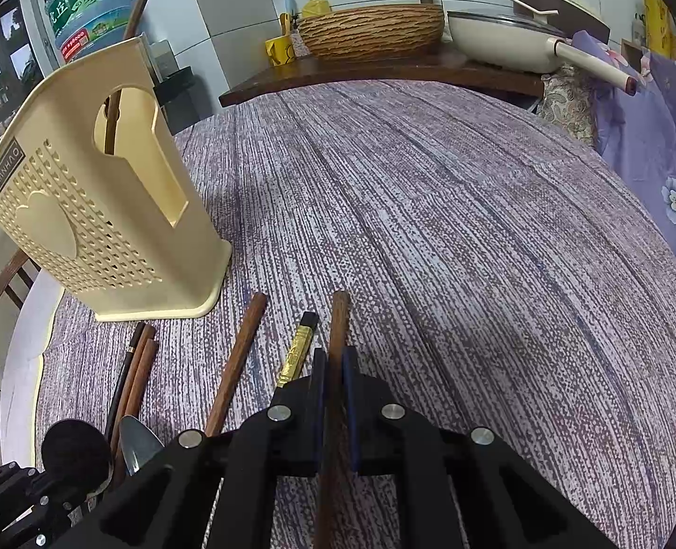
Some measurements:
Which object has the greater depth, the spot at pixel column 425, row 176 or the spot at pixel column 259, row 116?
The spot at pixel column 259, row 116

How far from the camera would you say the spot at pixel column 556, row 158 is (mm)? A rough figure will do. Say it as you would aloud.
Two hundred one millimetres

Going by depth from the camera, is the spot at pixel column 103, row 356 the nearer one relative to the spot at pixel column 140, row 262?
No

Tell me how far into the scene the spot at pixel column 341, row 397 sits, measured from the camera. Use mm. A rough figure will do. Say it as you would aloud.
One hundred seventeen millimetres

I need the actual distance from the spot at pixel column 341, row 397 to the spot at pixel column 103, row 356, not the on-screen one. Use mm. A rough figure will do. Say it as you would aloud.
One hundred seventy-eight millimetres

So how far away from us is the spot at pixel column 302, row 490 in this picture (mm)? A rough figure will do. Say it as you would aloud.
Ninety-four millimetres

